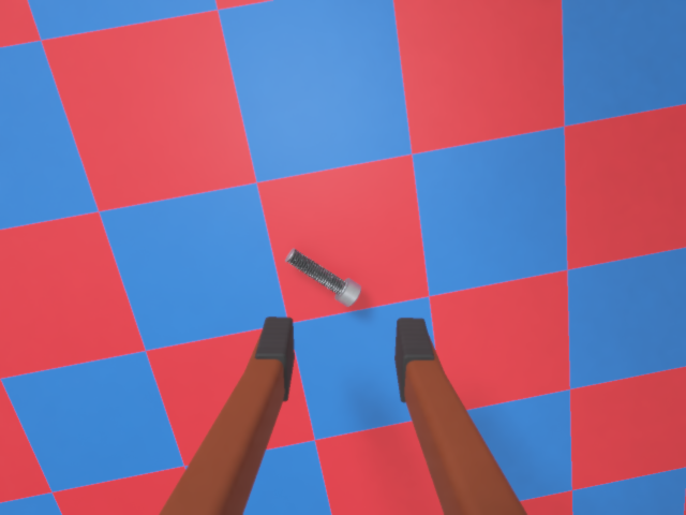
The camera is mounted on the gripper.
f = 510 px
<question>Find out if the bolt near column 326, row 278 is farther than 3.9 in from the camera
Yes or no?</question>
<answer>Yes.</answer>
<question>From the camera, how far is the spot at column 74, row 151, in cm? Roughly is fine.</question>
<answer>17 cm.</answer>
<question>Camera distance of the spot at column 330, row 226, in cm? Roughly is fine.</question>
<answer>18 cm.</answer>
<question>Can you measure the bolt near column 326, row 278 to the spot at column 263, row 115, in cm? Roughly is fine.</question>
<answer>6 cm.</answer>
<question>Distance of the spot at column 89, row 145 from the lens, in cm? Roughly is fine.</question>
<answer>17 cm.</answer>
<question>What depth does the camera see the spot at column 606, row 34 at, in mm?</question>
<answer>170 mm.</answer>
